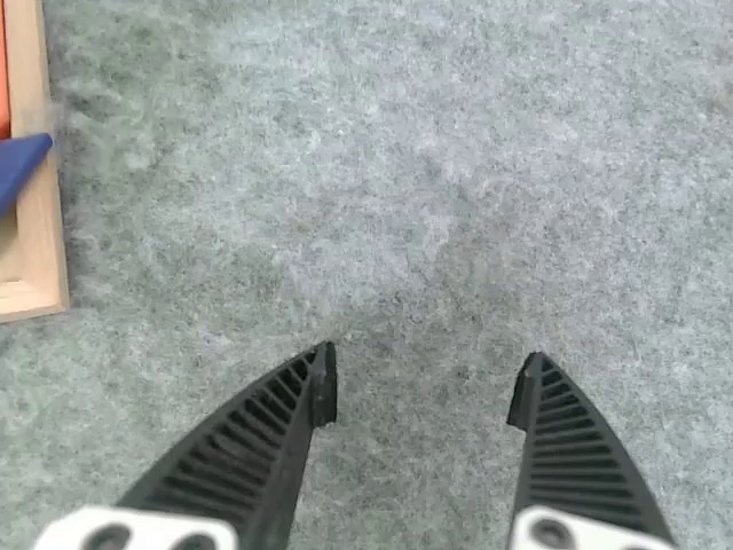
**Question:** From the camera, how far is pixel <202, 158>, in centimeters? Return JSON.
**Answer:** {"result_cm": 18}

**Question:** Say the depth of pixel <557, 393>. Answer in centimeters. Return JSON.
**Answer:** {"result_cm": 11}

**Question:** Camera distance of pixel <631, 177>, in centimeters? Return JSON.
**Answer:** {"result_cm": 22}

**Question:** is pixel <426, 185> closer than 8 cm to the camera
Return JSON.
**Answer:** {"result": false}

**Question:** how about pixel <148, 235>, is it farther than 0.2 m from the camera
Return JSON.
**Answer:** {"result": false}

